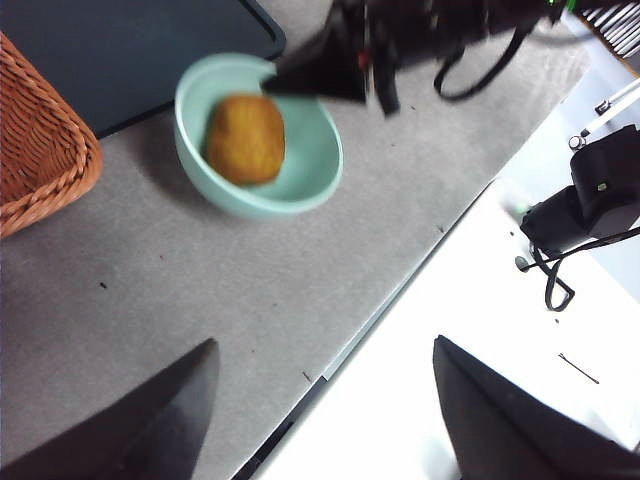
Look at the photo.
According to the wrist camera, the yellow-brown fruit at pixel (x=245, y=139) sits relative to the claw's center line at 1 inch up.
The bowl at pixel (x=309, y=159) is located 11 inches from the end effector's fingertips.
